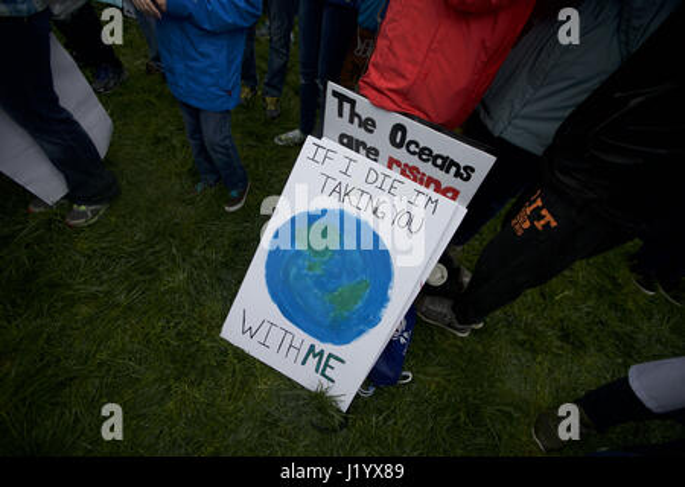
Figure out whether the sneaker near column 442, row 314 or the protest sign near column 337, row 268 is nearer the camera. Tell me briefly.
The protest sign is closest.
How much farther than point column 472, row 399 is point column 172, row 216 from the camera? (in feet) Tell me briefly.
The gap is 0.8 ft.
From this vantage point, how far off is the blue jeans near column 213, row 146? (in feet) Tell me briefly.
Depth: 4.6 ft.
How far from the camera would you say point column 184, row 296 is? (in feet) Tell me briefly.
The camera is 4.8 ft from point column 184, row 296.
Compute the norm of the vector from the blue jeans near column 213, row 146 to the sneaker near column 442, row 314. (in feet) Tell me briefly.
It comes to 3.3 ft.
